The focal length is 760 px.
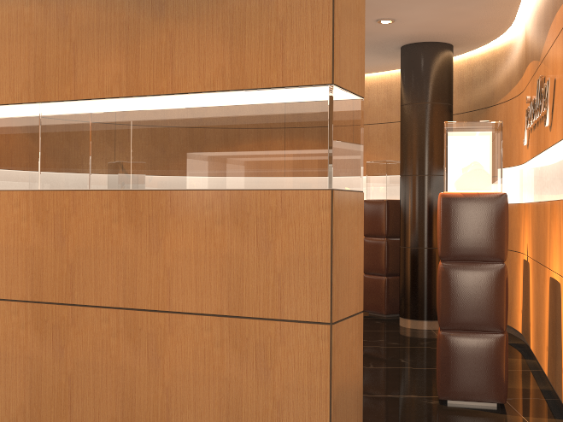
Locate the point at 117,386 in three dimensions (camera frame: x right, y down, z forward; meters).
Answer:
(-0.71, 0.76, 3.29)

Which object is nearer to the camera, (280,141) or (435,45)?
(280,141)

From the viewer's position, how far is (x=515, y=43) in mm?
8195

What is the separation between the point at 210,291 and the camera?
10.2 feet

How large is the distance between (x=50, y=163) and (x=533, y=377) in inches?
178

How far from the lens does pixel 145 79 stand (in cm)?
324

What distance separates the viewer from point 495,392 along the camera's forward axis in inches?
208

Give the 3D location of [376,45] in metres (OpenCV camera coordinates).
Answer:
(1.12, -1.96, 8.95)

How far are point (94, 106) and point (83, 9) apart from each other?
0.44 m

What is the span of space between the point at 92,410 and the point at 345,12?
2023 millimetres

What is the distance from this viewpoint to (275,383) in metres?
3.00

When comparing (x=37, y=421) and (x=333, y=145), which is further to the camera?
(x=37, y=421)

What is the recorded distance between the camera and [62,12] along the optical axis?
134 inches

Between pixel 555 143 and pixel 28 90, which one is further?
pixel 555 143

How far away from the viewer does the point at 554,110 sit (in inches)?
215

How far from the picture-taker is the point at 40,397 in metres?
3.46

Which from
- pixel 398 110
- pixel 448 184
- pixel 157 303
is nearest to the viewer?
pixel 157 303

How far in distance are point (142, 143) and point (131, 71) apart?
32 cm

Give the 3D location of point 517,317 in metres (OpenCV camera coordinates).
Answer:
(2.50, 1.13, 8.09)

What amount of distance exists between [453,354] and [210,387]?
8.86ft

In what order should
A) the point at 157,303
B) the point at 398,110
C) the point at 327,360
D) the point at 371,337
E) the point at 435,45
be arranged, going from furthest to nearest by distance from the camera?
the point at 398,110 > the point at 435,45 > the point at 371,337 > the point at 157,303 > the point at 327,360

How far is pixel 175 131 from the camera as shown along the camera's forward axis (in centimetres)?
319

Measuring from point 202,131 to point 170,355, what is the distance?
0.95 meters
